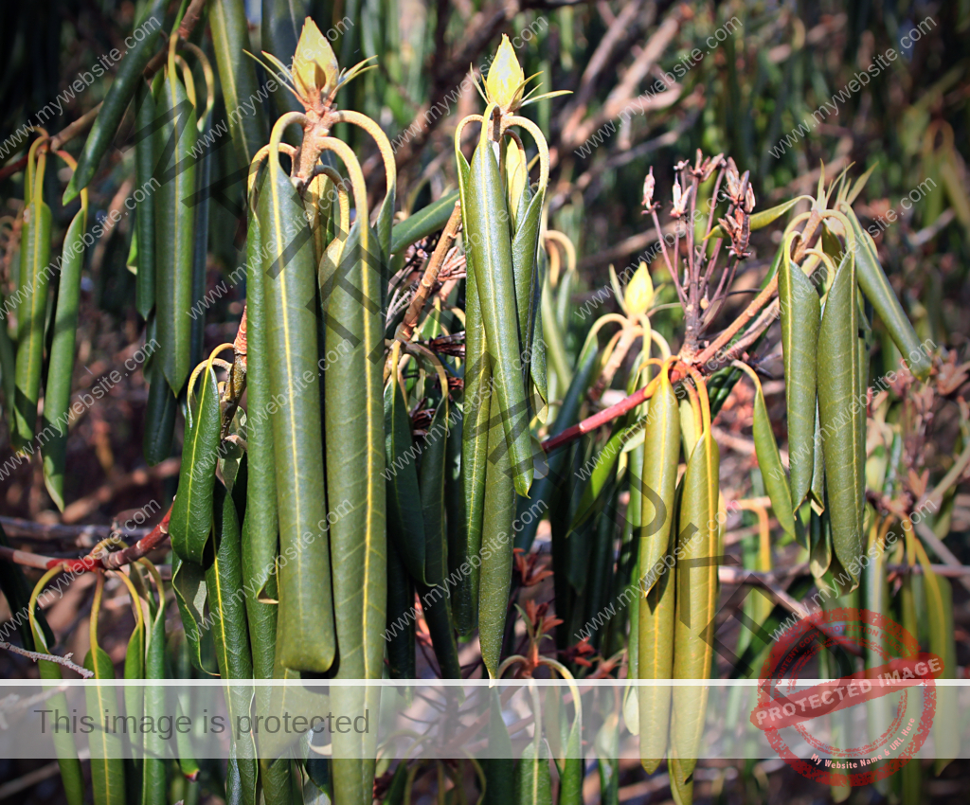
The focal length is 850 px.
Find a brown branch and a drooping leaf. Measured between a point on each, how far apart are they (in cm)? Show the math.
Brown branch: at (430, 275), depth ≈ 23.6 cm
Drooping leaf: at (296, 430), depth ≈ 18.9 cm
Difference in the image plane ≈ 4.9 cm
Depth difference = 23.6 − 18.9 = 4.7 cm
Straight-line distance = √(difference in the image plane² + depth difference²) = √(4.9² + 4.7²) = 6.8 cm
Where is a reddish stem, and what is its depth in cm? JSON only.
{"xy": [601, 417], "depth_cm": 26.8}
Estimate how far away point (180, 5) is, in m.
0.30
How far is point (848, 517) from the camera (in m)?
0.25
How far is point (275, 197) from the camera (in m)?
0.19
